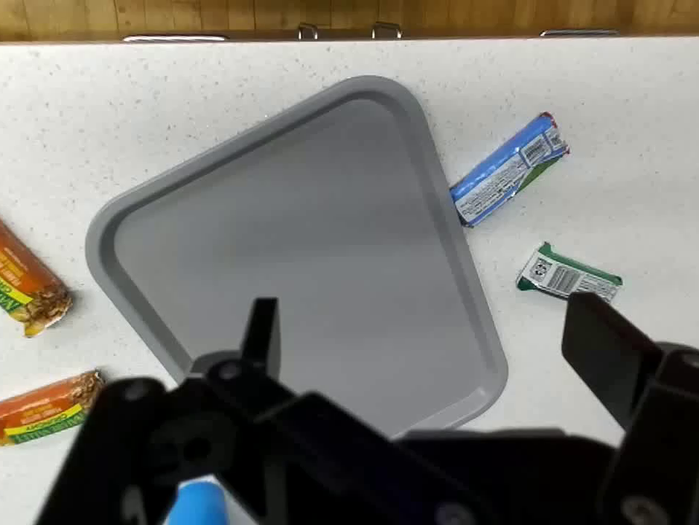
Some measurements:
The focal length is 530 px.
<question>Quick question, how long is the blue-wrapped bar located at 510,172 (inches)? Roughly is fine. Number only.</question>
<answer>5</answer>
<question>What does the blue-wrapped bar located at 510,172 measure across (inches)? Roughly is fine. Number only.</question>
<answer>2</answer>
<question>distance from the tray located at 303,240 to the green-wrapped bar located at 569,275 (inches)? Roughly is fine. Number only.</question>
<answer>11</answer>
